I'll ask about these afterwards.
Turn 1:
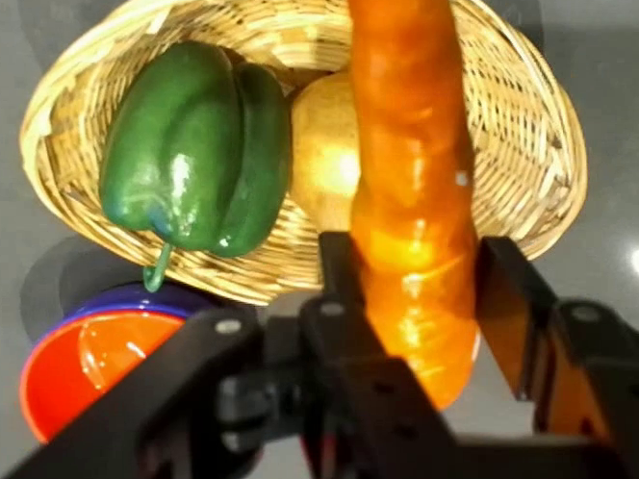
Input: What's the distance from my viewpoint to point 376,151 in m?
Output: About 0.154 m.
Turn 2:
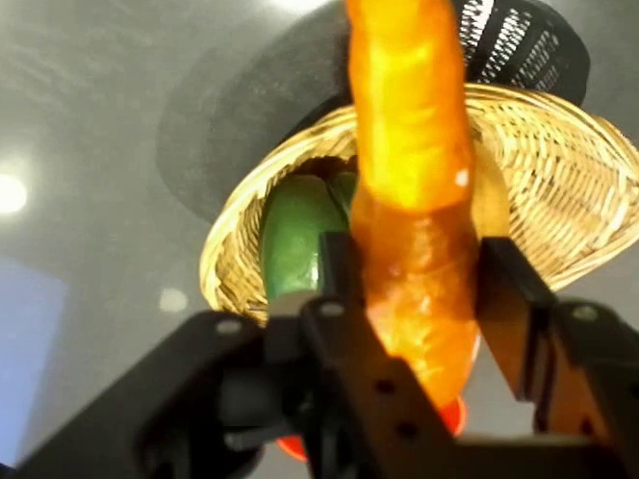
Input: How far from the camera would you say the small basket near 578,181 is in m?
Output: About 0.389 m.
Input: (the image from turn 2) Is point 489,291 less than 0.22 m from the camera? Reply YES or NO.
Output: YES.
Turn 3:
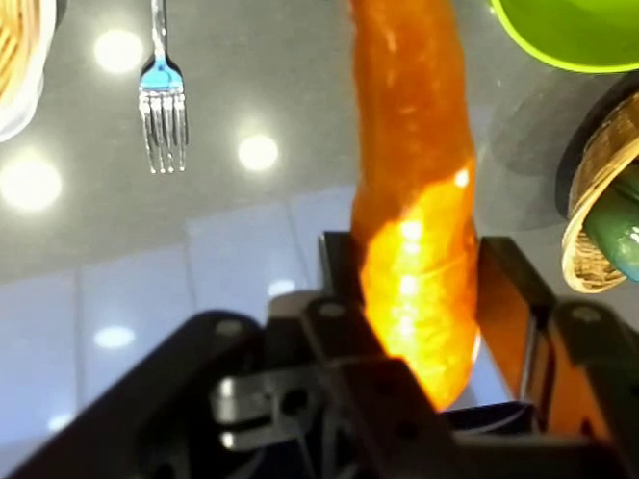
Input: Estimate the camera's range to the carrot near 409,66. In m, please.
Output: About 0.147 m.
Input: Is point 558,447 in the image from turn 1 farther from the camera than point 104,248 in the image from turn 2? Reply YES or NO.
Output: NO.
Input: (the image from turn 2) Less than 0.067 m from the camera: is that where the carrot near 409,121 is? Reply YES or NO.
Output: NO.
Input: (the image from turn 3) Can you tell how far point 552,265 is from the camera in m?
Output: About 0.675 m.
